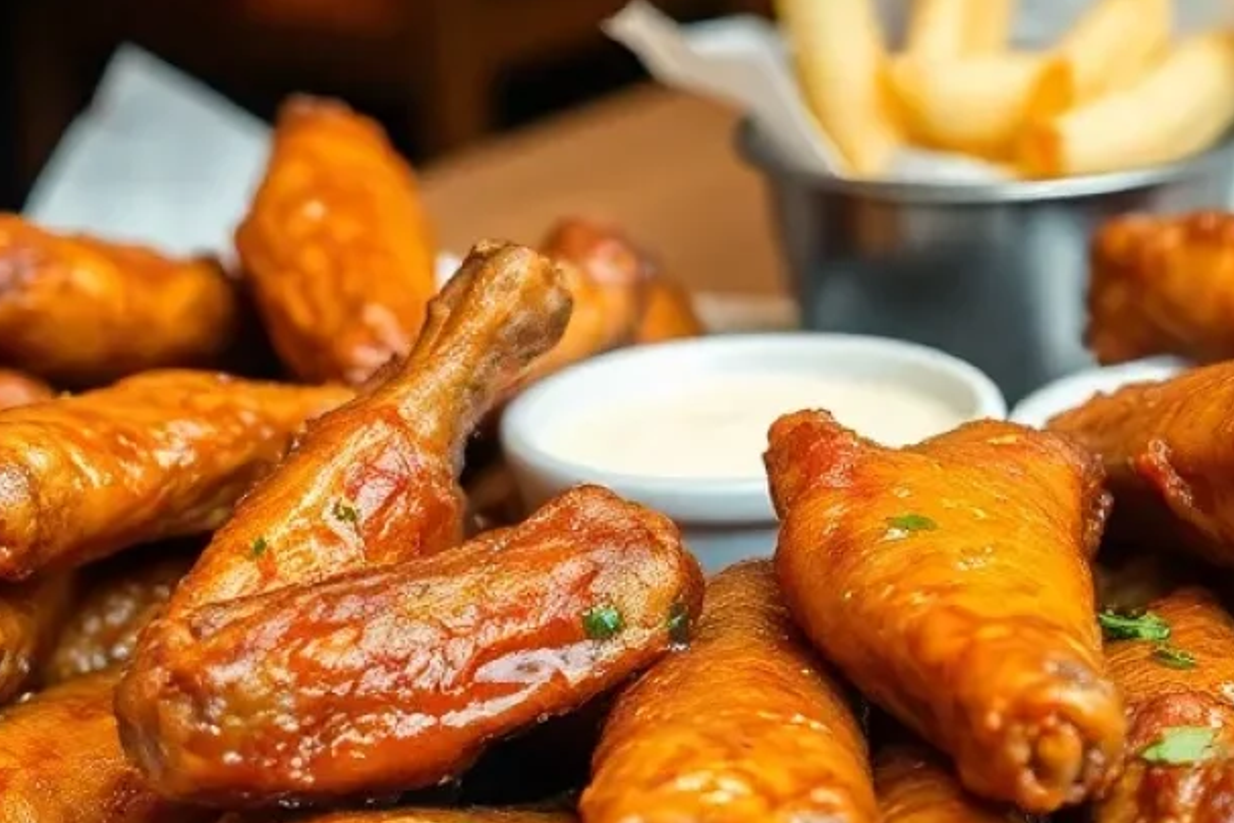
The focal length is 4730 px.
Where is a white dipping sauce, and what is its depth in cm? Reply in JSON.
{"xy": [740, 422], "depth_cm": 70.7}
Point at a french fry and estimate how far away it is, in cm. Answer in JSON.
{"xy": [829, 9], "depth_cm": 82.3}
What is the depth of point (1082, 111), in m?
0.806
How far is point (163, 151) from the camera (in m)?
0.892
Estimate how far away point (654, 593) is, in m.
0.582
